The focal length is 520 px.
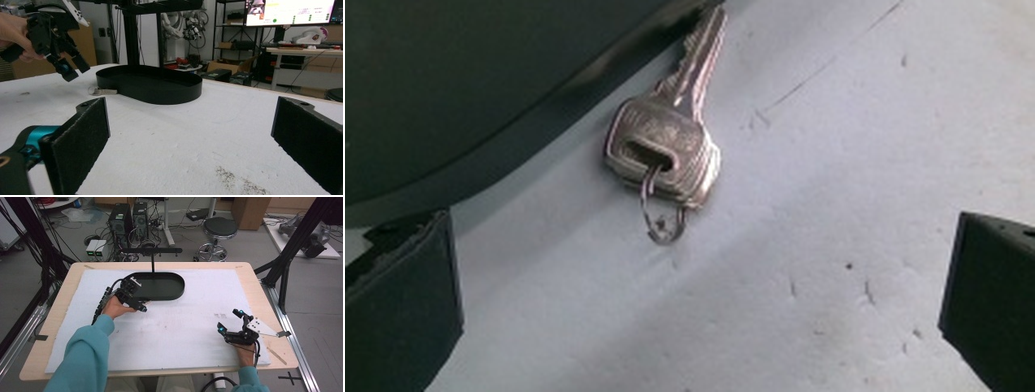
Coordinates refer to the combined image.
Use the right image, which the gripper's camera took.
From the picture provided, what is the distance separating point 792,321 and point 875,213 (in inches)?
1.51

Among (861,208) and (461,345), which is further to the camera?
(861,208)

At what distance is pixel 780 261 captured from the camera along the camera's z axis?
0.142m

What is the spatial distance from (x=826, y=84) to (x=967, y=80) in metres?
0.043

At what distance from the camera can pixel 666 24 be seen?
0.132 m

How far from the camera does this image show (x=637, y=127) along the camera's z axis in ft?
0.437

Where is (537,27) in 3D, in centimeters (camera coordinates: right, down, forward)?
(-4.3, -4.7, 14.3)

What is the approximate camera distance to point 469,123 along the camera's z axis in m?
0.136

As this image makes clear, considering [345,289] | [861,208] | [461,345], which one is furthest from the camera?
[861,208]

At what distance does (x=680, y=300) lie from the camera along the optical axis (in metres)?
0.137

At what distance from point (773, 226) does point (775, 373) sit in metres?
0.039

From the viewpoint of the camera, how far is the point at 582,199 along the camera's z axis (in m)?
0.138

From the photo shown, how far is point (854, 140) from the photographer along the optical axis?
151 millimetres

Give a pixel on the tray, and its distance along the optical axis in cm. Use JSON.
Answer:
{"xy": [384, 48], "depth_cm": 13.6}

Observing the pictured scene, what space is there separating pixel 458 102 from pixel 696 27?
2.71 inches

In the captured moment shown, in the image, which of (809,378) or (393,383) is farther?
(809,378)

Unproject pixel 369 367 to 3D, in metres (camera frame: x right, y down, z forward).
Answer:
(-0.042, 0.023, 0.065)

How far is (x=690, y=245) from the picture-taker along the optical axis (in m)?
0.140
